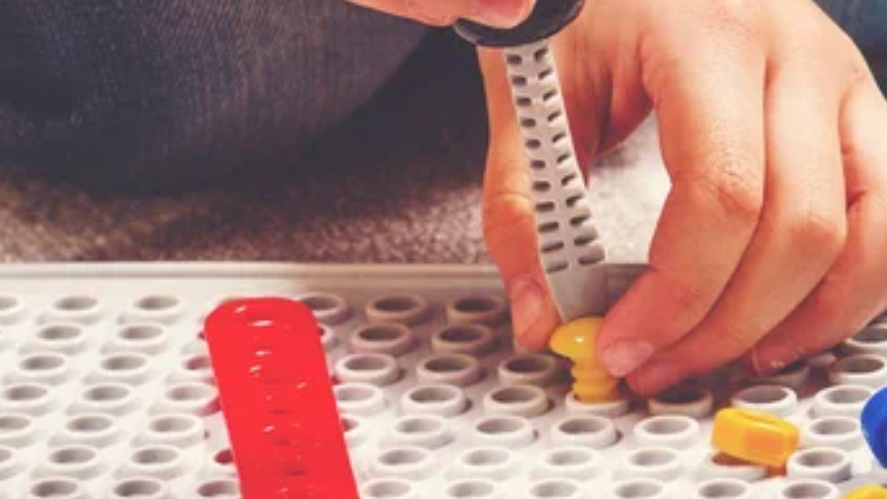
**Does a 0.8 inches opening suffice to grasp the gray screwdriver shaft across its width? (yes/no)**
yes

